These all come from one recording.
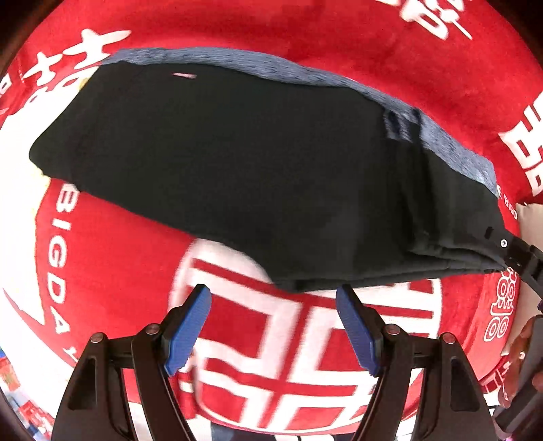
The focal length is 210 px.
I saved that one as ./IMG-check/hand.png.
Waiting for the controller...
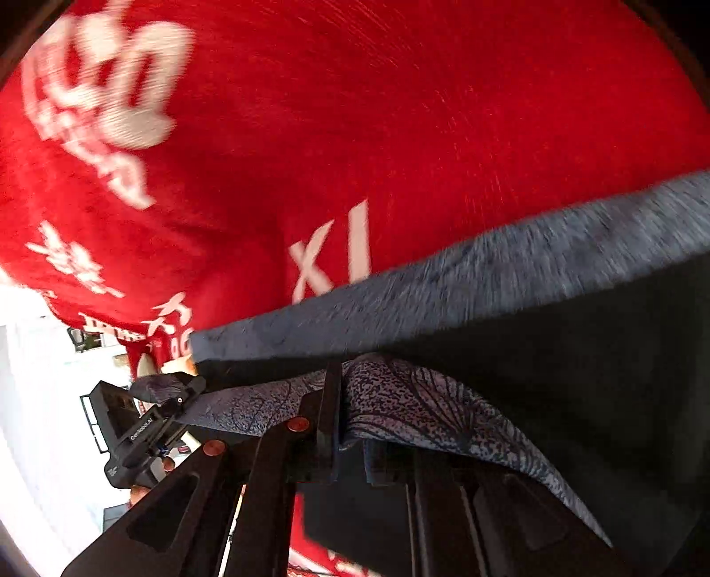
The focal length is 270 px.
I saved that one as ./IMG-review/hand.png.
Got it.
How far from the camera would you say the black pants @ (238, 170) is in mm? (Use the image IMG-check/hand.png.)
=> about 176 millimeters
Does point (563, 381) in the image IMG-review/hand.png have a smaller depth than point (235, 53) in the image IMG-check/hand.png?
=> yes
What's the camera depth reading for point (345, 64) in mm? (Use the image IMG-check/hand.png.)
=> about 221 millimeters
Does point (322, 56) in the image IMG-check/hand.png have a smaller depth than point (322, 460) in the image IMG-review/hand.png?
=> no
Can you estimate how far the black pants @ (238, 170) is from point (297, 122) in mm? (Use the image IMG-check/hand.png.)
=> about 73 millimeters
